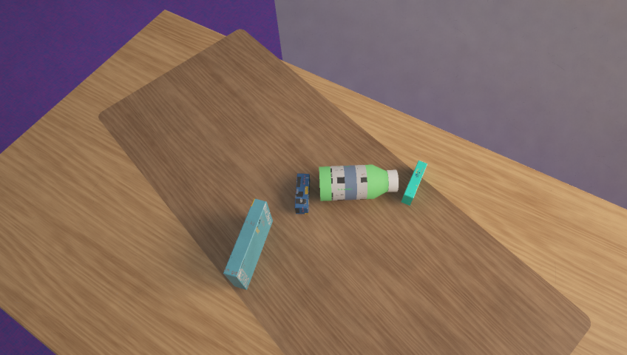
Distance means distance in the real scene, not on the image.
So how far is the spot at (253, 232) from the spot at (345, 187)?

approx. 5.3 inches

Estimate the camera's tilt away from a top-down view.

approx. 29 degrees

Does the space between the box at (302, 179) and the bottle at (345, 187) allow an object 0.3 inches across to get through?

yes

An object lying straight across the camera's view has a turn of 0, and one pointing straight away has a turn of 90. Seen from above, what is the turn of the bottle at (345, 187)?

approx. 2 degrees

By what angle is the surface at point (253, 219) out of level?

approx. 0 degrees

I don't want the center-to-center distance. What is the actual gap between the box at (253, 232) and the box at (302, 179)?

approx. 1.3 inches

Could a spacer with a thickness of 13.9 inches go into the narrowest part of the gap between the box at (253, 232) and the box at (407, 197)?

no

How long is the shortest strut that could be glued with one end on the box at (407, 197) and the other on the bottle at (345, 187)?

approx. 0.4 inches

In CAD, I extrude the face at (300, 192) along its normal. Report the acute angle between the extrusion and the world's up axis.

approx. 1 degree

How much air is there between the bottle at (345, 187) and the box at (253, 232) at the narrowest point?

approx. 2.7 inches

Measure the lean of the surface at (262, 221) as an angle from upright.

approx. 2 degrees

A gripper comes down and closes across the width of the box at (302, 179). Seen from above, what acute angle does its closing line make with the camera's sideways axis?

approx. 6 degrees

